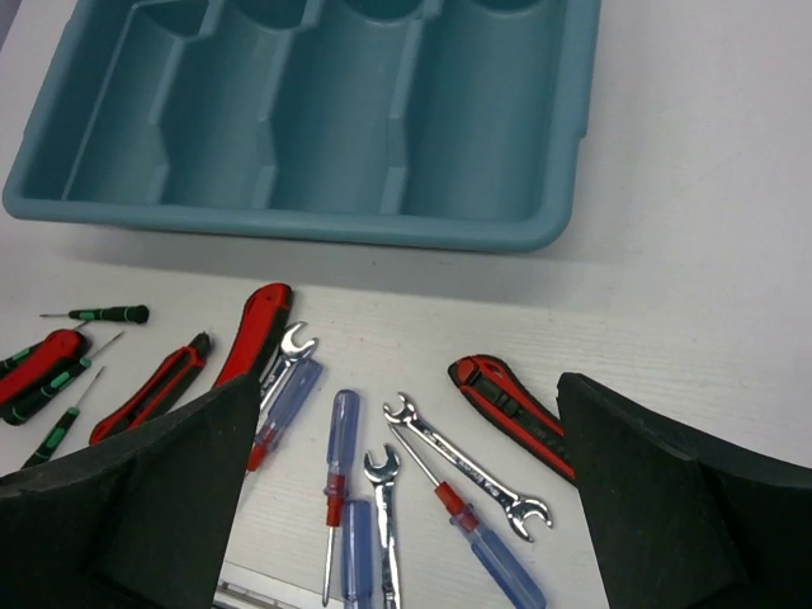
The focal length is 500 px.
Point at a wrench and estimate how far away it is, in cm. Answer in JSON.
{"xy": [520, 506], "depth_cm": 34.8}
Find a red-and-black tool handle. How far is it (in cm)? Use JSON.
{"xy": [486, 379], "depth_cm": 36.2}
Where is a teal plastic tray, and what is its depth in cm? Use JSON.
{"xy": [419, 123], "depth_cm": 40.1}
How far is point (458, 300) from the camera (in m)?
0.406
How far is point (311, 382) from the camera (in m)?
0.415
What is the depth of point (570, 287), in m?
0.382
